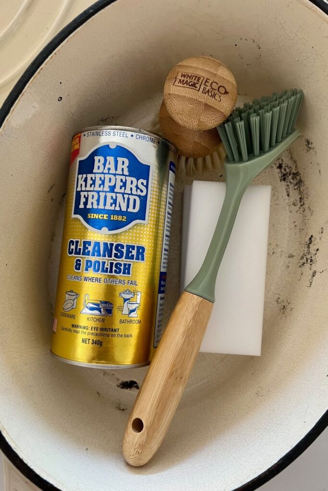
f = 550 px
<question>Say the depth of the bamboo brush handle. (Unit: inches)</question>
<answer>14.4 inches</answer>
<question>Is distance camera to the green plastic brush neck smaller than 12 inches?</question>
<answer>no</answer>
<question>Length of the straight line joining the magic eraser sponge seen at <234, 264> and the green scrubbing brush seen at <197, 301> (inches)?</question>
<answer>2.4 inches</answer>
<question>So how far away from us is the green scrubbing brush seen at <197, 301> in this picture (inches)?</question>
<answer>14.7 inches</answer>
